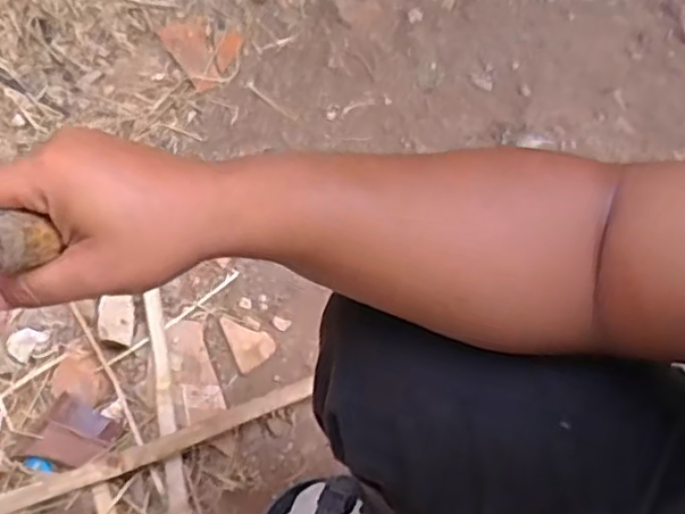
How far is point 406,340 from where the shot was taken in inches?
16.33

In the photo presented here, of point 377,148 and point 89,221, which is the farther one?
point 377,148

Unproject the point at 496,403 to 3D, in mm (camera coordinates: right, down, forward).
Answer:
(87, 82, 405)

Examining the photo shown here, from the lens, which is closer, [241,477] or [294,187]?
[294,187]

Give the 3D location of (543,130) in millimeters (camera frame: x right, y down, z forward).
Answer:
(295, -186, 1056)

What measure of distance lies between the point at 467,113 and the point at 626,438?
775 mm

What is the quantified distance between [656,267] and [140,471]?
2.022 feet

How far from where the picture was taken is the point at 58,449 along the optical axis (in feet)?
2.554

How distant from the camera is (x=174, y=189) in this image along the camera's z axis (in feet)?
1.164

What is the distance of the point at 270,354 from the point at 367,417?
46.6 cm

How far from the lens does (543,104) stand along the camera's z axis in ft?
3.502

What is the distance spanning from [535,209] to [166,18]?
96.8 centimetres

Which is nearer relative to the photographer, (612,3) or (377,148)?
(377,148)

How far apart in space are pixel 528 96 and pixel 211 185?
0.820m

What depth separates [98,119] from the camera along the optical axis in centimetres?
105.7

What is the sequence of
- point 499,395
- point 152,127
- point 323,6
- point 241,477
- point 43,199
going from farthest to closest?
1. point 323,6
2. point 152,127
3. point 241,477
4. point 499,395
5. point 43,199

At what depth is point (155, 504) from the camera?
0.779 m

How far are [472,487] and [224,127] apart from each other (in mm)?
775

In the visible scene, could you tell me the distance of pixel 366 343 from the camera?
419 mm

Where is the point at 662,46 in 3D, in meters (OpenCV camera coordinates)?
(0.519, -0.342, 1.167)

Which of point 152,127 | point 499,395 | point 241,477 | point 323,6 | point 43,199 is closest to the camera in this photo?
point 43,199

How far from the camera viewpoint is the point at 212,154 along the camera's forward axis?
105.5cm

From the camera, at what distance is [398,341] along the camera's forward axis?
41.6cm
